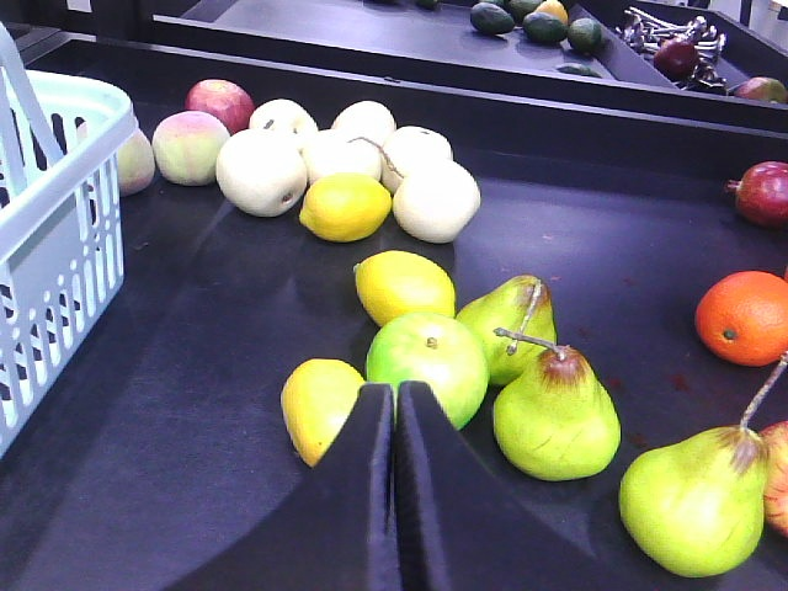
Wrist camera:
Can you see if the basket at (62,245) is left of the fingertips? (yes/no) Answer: Yes.
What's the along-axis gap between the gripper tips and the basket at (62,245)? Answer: 250 millimeters.
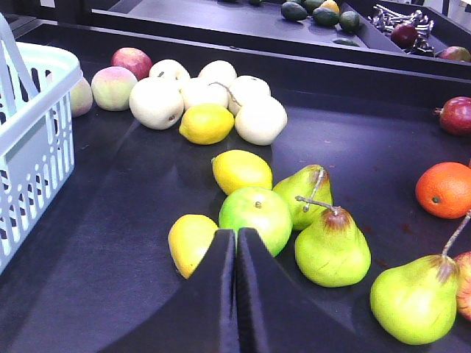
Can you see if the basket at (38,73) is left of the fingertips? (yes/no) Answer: Yes.
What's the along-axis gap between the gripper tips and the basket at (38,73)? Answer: 349 millimeters.
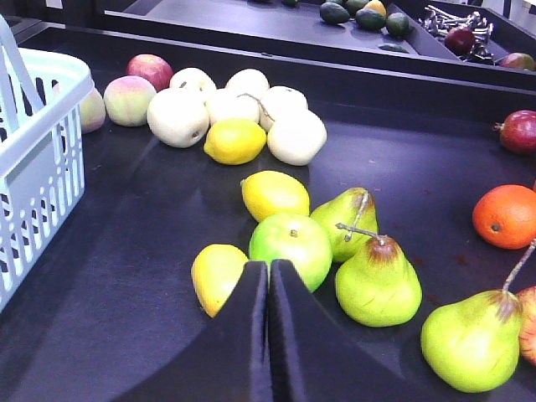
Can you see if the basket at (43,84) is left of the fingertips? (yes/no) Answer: Yes.
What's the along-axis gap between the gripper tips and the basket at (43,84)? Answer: 349 millimeters.
